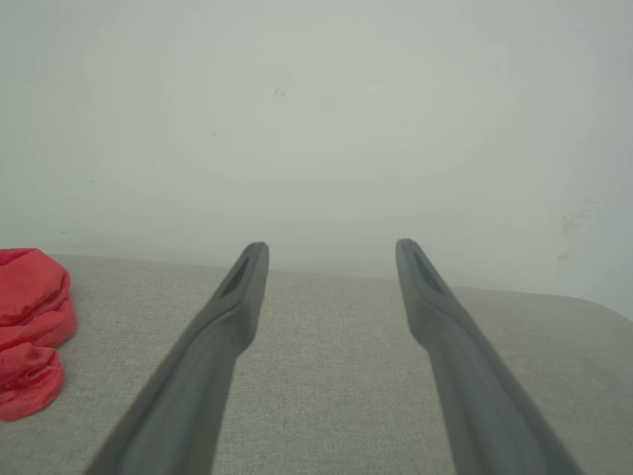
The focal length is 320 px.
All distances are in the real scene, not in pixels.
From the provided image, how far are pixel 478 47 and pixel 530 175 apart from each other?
299 mm

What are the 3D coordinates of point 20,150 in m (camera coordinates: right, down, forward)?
(-0.504, -0.149, 0.565)

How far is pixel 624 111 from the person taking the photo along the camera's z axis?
2.040ft

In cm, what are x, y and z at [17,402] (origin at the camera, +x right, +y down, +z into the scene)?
(-20.9, 11.6, 23.4)

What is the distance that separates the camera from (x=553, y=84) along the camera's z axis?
0.590 m

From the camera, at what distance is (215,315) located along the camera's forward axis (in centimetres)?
7.8

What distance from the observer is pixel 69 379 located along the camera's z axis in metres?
0.268

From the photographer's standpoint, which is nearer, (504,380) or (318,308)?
(504,380)

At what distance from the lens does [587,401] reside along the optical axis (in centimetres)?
31.6

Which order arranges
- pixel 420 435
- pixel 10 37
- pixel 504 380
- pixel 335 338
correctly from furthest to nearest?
pixel 10 37
pixel 335 338
pixel 420 435
pixel 504 380

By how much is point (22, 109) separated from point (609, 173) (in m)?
1.181

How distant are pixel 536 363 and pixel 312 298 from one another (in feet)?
0.935

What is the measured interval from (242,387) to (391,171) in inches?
19.13

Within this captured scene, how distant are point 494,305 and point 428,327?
1.624 feet

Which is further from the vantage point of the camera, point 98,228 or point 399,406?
point 98,228

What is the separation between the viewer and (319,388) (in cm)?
29.2

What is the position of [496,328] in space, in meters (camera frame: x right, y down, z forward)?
(0.247, 0.125, 0.422)

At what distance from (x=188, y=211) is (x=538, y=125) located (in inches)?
28.65

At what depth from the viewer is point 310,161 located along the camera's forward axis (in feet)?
2.011

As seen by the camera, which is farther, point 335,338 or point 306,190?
point 306,190

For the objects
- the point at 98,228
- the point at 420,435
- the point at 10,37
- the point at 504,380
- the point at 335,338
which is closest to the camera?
the point at 504,380

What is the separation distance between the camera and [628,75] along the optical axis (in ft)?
1.939

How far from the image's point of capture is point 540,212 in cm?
70.1
